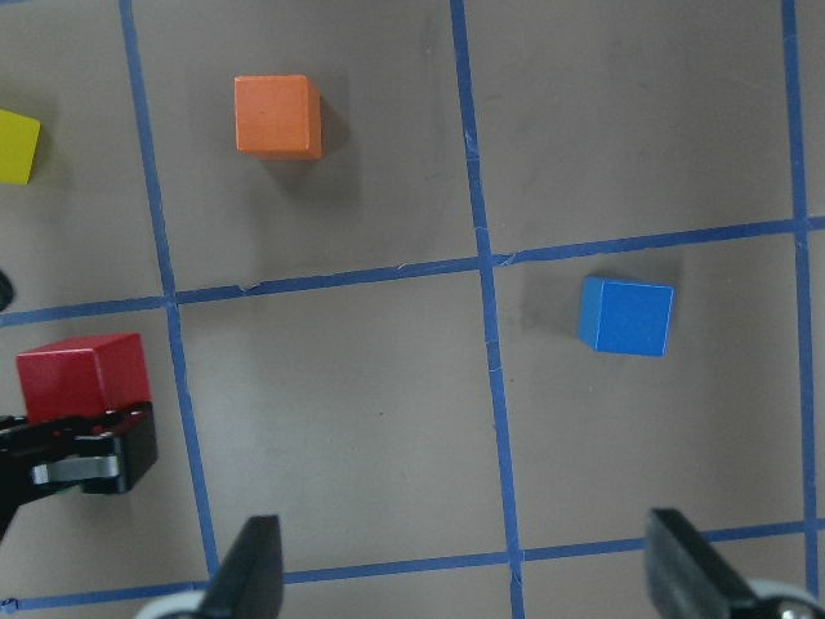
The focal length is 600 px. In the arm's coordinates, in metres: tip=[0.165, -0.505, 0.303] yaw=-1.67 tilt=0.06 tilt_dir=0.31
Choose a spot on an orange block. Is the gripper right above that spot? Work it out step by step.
Orange block: pixel (276, 106)
Spot straight below the gripper: (442, 363)
Offset right in the picture: about -0.107 m
Offset up in the picture: about 0.182 m
Picture right, in the arm's axes = (cos(yaw), sin(yaw)) = (cos(-1.67), sin(-1.67)) = (-0.099, -0.995)
Picture up, in the arm's axes = (-sin(yaw), cos(yaw)) = (0.995, -0.099)
Move = offset right * picture right + offset up * picture up = -0.107 * (-0.099, -0.995) + 0.182 * (0.995, -0.099) = (0.192, 0.088) m
New position = tip + move = (0.165, -0.505) + (0.192, 0.088) = (0.357, -0.417) m
Length of the move = sqrt(0.192^2 + 0.088^2) = 0.211 m
Lined up (within 0.02 m)? 0.211 >= 0.02, so no
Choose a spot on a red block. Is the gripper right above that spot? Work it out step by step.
Red block: pixel (87, 377)
Spot straight below the gripper: (442, 363)
Offset right in the picture: about -0.198 m
Offset up in the picture: about 0.017 m (measured in the arm's xy plane; from this camera angle, the point appears below the landing spot)
Picture right, in the arm's axes = (cos(yaw), sin(yaw)) = (cos(-1.67), sin(-1.67)) = (-0.099, -0.995)
Picture up, in the arm's axes = (-sin(yaw), cos(yaw)) = (0.995, -0.099)
Move = offset right * picture right + offset up * picture up = -0.198 * (-0.099, -0.995) + 0.017 * (0.995, -0.099) = (0.037, 0.195) m
New position = tip + move = (0.165, -0.505) + (0.037, 0.195) = (0.202, -0.310) m
Length of the move = sqrt(0.037^2 + 0.195^2) = 0.198 m
Lined up (within 0.02 m)? 0.198 >= 0.02, so no
